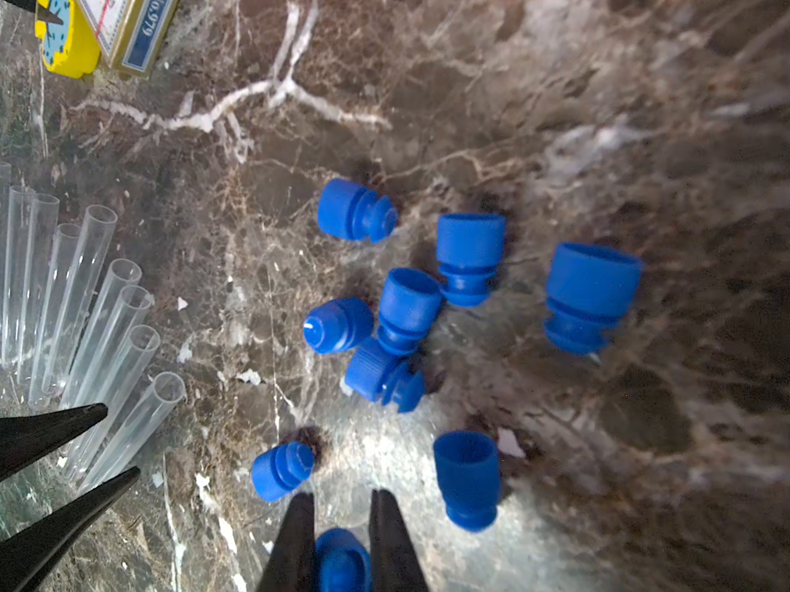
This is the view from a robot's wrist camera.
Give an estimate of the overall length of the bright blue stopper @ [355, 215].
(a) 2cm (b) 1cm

(a) 2cm

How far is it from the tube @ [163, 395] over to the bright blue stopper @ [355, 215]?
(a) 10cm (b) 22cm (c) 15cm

(c) 15cm

